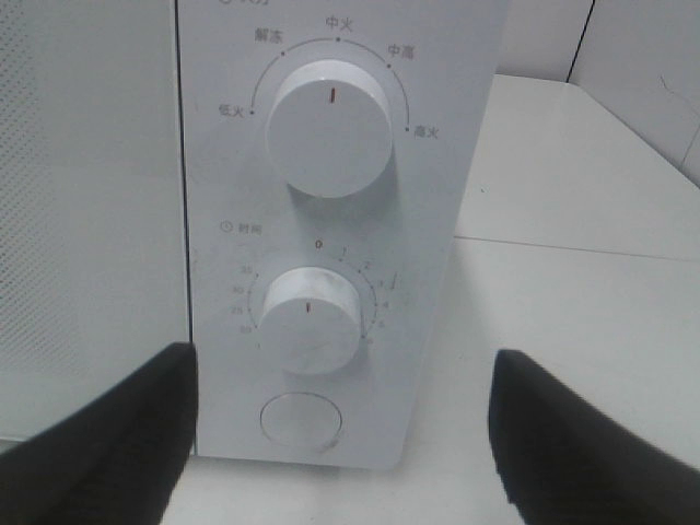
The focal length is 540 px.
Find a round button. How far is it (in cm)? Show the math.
Pixel: (301, 418)
Opposite edges: (263, 408), (338, 431)
Apparent span = √((338 - 263)² + (431 - 408)²) = 78 px
Actual span ≈ 3.6 cm
Distance from the camera = focal length · actual span / apparent span = 540 · 3.6 / 78 = 24.9 cm
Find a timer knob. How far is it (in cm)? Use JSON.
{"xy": [312, 317], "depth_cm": 19.1}
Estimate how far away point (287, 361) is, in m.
0.202
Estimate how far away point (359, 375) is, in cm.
22.8
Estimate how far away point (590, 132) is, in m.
0.765
